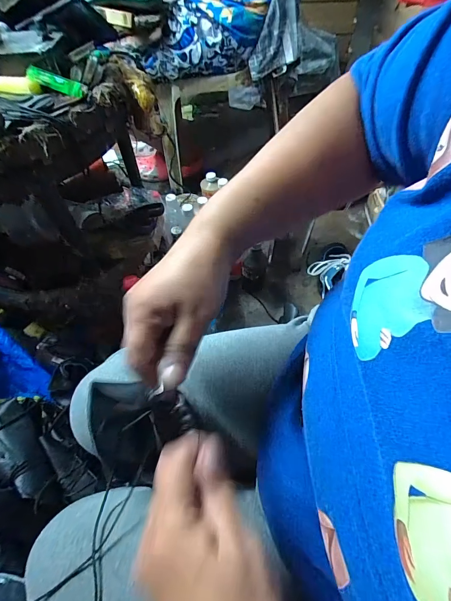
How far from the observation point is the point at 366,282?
17.3cm

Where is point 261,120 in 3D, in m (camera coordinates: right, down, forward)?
(0.173, -0.869, 1.531)

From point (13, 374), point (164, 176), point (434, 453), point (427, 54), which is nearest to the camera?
point (434, 453)

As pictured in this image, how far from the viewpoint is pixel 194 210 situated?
2.883 ft

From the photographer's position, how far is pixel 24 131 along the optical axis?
1.254 feet

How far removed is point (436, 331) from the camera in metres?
0.137

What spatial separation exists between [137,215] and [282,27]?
623 millimetres

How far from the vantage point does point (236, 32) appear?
0.761m

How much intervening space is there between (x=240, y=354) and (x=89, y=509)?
198 mm

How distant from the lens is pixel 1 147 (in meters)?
0.372

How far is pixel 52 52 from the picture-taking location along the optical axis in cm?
44.5

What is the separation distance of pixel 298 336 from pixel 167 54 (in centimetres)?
81.0

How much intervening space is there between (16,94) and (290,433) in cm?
52.9

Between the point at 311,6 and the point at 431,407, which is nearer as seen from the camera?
the point at 431,407

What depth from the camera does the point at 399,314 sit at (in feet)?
0.495

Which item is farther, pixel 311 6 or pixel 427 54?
pixel 311 6

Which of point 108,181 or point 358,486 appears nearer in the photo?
point 358,486

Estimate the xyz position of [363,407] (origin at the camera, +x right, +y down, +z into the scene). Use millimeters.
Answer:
(72, 56, 165)

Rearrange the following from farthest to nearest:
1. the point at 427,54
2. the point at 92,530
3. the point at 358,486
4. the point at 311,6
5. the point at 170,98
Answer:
the point at 311,6, the point at 170,98, the point at 92,530, the point at 427,54, the point at 358,486

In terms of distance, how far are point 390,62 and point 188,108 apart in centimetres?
144.1

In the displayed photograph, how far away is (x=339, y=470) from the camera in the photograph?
7.23 inches

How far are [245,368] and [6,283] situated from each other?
506 millimetres

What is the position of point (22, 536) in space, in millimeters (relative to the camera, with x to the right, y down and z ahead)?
(-335, 391, 524)
